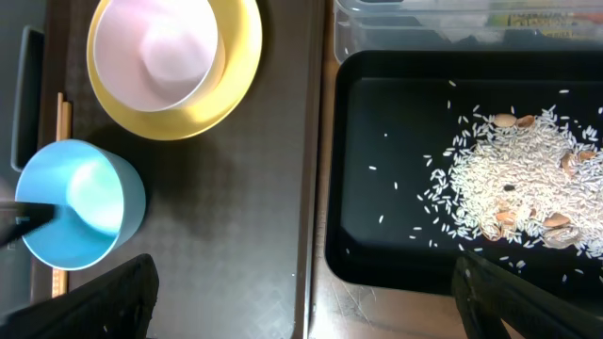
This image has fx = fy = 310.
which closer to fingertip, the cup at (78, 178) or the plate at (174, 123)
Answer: plate
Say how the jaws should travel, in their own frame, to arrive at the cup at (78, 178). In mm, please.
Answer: left 237, down 74 and forward 217
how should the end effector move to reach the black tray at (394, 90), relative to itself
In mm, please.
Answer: right 85, up 20 and forward 210
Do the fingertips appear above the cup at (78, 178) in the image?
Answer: no
